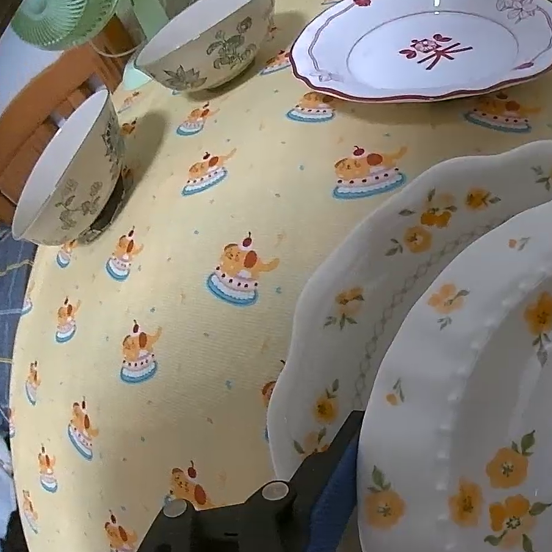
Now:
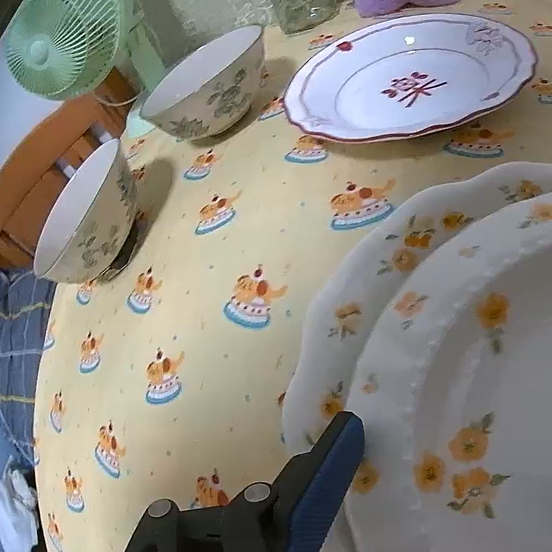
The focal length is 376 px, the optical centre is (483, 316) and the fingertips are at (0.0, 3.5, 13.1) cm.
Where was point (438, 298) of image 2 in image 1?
[482, 294]
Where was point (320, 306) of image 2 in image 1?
[317, 287]
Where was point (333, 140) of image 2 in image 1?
[343, 97]
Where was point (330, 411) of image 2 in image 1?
[323, 412]
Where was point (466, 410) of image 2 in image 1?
[506, 427]
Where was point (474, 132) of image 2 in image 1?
[500, 103]
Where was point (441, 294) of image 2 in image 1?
[486, 290]
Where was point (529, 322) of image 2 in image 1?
out of view
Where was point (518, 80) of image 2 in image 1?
out of view
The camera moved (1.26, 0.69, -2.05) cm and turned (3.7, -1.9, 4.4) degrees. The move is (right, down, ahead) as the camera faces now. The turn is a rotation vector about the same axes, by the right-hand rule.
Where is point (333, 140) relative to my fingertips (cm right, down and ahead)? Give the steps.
In image 1: (343, 97)
Lens distortion: too large to triangulate
Depth ≈ 18.0 cm
Right of the camera ≈ -8.3 cm
Down from the camera ≈ -9.8 cm
Offset = (right, down, depth) - fingertips = (-8.3, -9.8, 18.0) - (0.0, 3.5, 13.1) = (-8.3, -13.3, 4.9) cm
Would closing now pinch that exact spot? no
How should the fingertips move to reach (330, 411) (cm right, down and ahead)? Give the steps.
In image 1: (323, 412)
Lens distortion: noticeable, but triangulation still works here
With the camera's turn undone = (323, 412) rotated by (-3.7, 1.9, -4.4) degrees = (343, 449)
Disparity in y = 449 - 411 = 38 px
Pixels from centre = 449 - 316 = 133 px
Depth = (focal length × move down - pixels from centre × move ahead) / disparity = (376 × 0.69 - 133 × (-2.05)) / 38 = (259.44 - (-272.65)) / 38 = 532.09 / 38 = 14.0 cm
Right of the camera ≈ -6.2 cm
Down from the camera ≈ 3.9 cm
Offset = (right, down, depth) - fingertips = (-6.2, 3.9, 14.0) - (0.0, 3.5, 13.1) = (-6.2, 0.4, 0.9) cm
Would closing now pinch that exact spot? no
